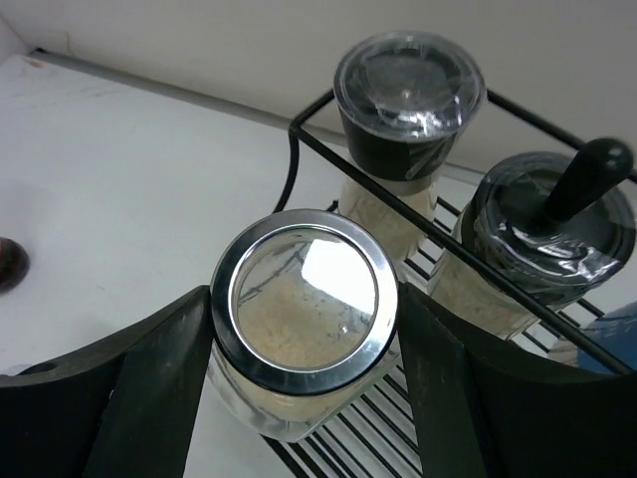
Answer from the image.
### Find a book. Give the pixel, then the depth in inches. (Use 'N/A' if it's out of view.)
N/A

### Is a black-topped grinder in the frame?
yes

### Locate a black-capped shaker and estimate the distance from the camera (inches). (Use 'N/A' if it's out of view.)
(408, 100), 6.2 inches

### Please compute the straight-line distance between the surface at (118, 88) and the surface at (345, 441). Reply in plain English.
I'd say 22.0 inches.

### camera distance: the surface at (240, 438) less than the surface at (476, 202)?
no

